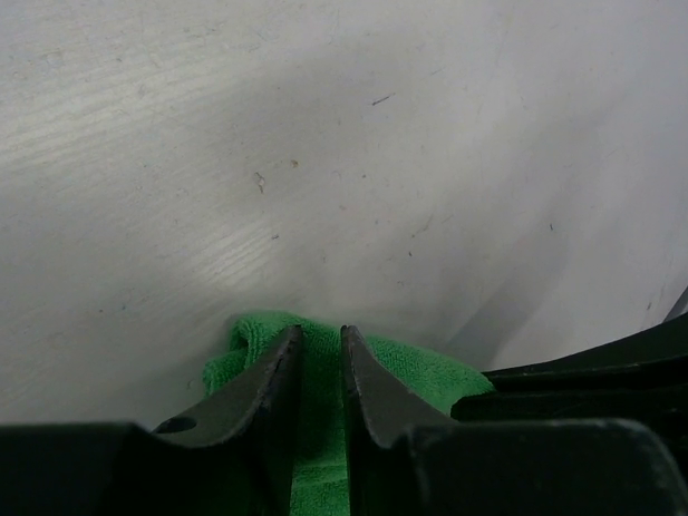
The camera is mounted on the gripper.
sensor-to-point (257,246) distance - 15.3 centimetres
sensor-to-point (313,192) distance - 16.3 centimetres
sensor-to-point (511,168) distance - 22.9 centimetres
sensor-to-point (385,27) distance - 17.3 centimetres
